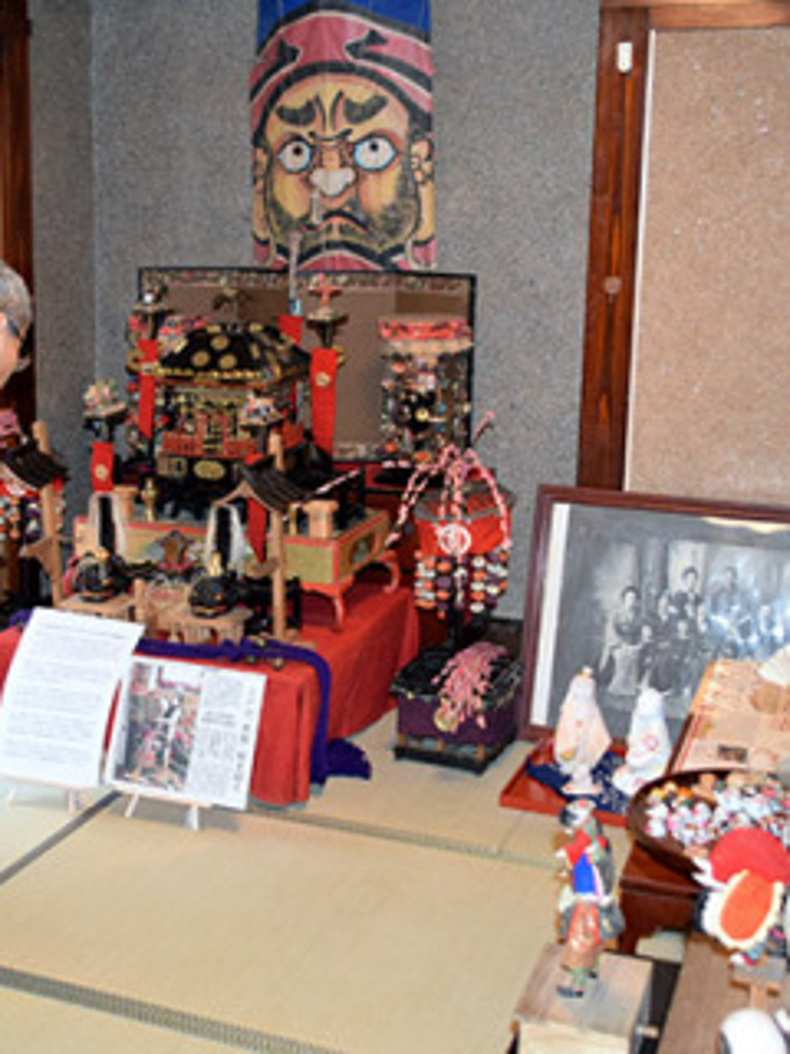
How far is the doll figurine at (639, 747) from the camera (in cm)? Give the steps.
Opposite edges: (661, 692), (630, 797)
Real span ≈ 28.3 cm
Span in the image = √((661 − 630)² + (797 − 692)²) = 109 px
Focal length ≈ 1490 px
Depth = focal length × real span / span in the image = 1490 × 28.3 / 109 = 386.9 cm
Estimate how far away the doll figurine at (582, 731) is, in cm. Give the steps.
Opposite edges: (582, 668), (581, 795)
Real span ≈ 34.4 cm
Span in the image = √((582 − 581)² + (795 − 668)²) = 127 px
Depth = focal length × real span / span in the image = 1490 × 34.4 / 127 = 403.6 cm
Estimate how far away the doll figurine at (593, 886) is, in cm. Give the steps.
Opposite edges: (587, 797), (586, 995)
Real span ≈ 31.8 cm
Span in the image = √((587 − 586)² + (995 − 797)²) = 198 px
Depth = focal length × real span / span in the image = 1490 × 31.8 / 198 = 239.3 cm
